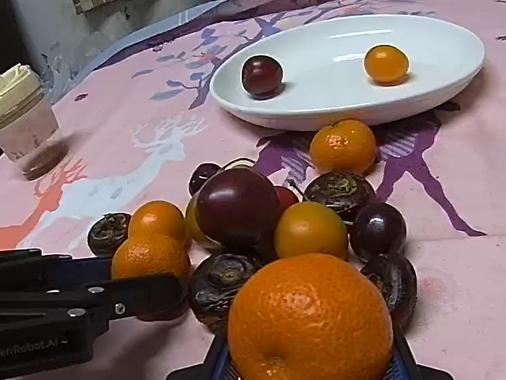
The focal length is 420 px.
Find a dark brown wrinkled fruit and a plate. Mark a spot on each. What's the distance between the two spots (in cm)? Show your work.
Dark brown wrinkled fruit: pixel (392, 275), depth ≈ 17.1 cm
Plate: pixel (328, 87), depth ≈ 37.3 cm
Offset across the image ≈ 15.5 cm
Depth offset = 37.3 − 17.1 = 20.2 cm
Distance = √(offset across the image² + depth offset²) = √(15.5² + 20.2²) = 25.5 cm
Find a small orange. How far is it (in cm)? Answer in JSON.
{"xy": [384, 62], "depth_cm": 33.5}
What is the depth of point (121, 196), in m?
0.32
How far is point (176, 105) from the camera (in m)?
0.44
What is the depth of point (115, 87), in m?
0.55
